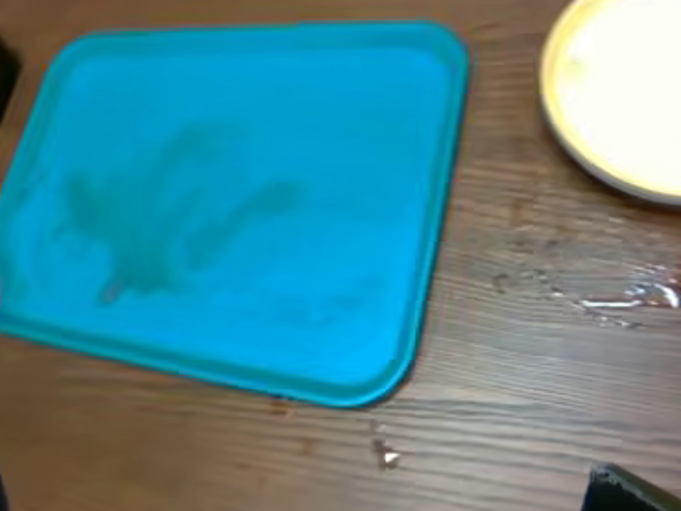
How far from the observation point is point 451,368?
1.298 ft

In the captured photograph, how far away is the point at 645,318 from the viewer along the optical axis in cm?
37.6

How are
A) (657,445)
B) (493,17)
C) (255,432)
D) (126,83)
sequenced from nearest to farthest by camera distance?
(657,445) < (255,432) < (493,17) < (126,83)

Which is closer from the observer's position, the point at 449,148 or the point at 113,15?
the point at 449,148

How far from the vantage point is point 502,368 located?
0.387 m

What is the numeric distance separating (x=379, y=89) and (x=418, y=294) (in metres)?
0.175

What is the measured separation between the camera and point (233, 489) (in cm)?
40.6

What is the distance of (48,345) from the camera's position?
490 mm

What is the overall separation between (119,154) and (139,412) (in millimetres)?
238

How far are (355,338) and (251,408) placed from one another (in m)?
0.090

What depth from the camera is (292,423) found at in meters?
0.411

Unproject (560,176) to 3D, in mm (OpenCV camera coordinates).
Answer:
(148, -54, 421)

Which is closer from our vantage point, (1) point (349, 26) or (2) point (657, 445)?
(2) point (657, 445)

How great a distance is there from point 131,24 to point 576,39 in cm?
41.9

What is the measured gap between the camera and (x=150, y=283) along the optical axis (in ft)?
1.574

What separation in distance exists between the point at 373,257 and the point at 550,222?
0.121m

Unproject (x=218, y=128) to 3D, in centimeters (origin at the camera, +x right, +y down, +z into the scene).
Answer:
(-10.6, -11.0, 51.6)

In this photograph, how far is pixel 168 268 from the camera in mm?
480

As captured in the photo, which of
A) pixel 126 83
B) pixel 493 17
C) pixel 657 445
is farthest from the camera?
pixel 126 83

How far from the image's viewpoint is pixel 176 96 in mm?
541

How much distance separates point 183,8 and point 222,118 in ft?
0.494

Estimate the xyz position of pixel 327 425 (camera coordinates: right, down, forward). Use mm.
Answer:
(-9, 115, 404)

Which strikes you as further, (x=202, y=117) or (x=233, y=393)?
(x=202, y=117)
